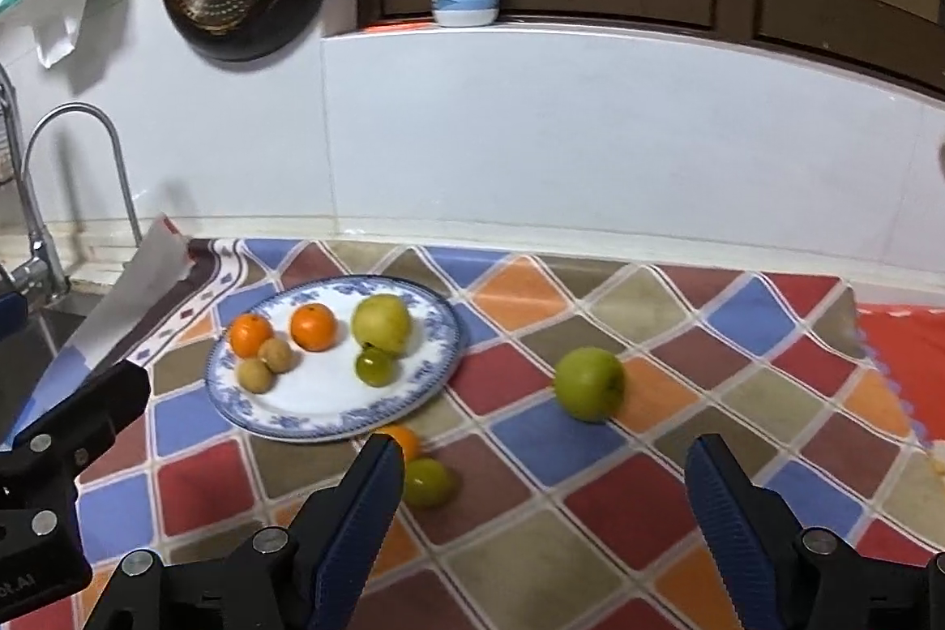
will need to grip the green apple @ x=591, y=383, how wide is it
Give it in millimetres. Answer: 48
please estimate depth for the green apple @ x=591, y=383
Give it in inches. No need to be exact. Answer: 12
